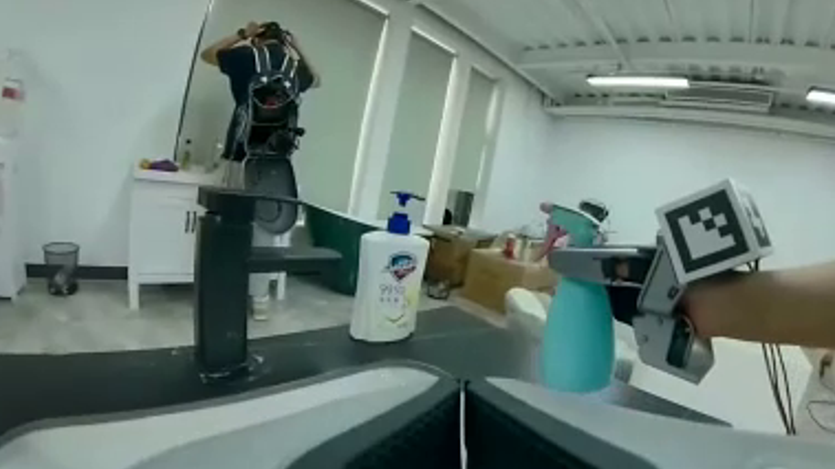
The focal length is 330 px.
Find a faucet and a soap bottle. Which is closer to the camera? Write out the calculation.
Faucet: at (223, 289), depth: about 26.5 cm
Soap bottle: at (388, 285), depth: about 40.9 cm
Depths: 26.5 < 40.9
Closer to the camera: faucet
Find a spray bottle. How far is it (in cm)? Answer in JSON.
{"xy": [576, 324], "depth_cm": 32.2}
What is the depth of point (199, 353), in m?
0.262
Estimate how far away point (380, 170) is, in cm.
319.1
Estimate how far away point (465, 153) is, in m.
4.199
